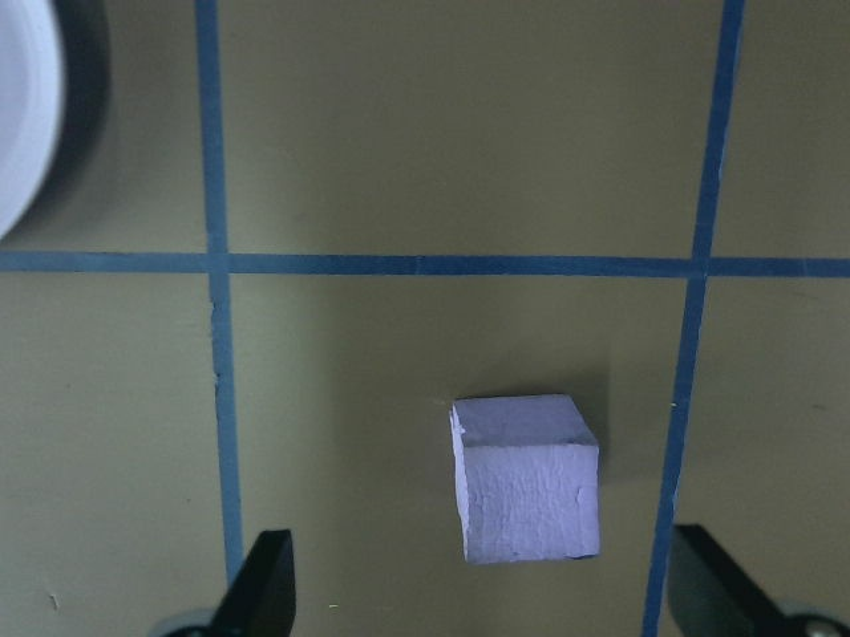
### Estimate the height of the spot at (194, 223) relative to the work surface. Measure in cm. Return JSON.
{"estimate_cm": 0.0}

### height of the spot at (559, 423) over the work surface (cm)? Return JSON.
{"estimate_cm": 3.6}

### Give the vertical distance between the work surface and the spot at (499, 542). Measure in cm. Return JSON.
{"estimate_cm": 6.6}

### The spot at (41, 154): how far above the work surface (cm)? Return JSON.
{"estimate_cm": 2.0}

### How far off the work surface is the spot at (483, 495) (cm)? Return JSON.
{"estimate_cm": 6.2}

